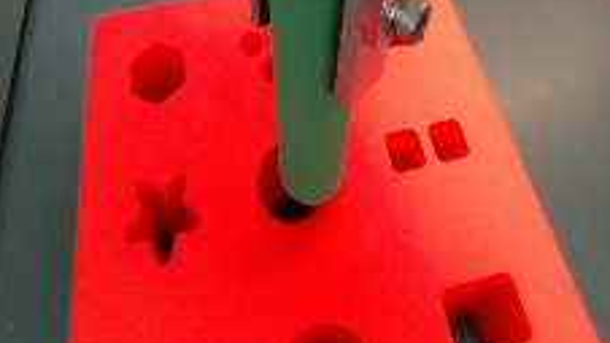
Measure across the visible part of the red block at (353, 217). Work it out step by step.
Actual size ≈ 23.0 cm
Endpoints: (82, 217), (543, 217)
Size in the image = 543 - 82 = 461 px
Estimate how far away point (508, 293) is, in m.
0.199
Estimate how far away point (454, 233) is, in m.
0.205
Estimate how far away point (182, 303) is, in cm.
19.2
